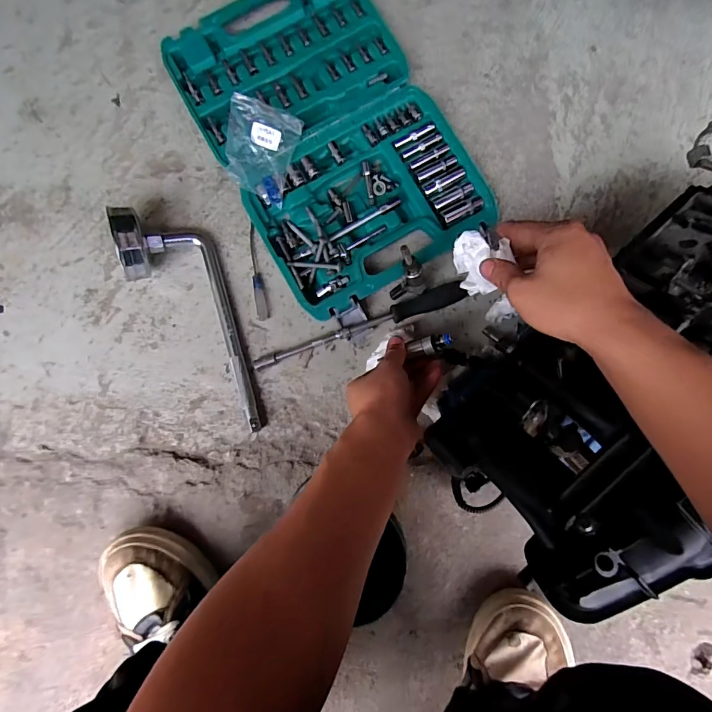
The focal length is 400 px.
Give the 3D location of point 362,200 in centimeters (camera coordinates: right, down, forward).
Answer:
(0.8, -18.1, 46.8)

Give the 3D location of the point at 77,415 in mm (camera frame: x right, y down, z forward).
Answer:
(-320, 68, 460)

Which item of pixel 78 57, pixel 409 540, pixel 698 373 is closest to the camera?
pixel 698 373

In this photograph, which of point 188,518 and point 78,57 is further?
point 78,57

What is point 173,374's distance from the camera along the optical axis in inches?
18.44

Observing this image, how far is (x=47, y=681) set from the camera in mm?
477

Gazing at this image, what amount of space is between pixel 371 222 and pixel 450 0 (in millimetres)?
315

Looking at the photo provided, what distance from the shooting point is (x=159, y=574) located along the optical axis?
1.327 ft

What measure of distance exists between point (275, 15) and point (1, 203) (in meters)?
0.409

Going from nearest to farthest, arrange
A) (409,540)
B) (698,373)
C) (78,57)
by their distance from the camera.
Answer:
(698,373), (409,540), (78,57)

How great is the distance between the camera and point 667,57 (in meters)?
0.481

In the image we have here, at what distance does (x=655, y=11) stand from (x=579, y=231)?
1.442 feet

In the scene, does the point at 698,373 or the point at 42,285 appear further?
the point at 42,285

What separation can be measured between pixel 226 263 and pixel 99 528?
335 mm

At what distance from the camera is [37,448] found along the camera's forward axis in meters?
0.456

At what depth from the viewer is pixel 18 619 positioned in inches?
17.81

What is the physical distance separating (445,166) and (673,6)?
13.95 inches

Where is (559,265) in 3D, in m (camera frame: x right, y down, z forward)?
(0.140, -0.062, 0.275)

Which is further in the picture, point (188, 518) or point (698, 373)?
point (188, 518)

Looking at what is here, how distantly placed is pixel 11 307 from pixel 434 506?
551 mm

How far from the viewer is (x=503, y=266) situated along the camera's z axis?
12.93 inches

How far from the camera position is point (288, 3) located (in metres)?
0.483

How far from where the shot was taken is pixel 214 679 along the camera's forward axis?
173 millimetres
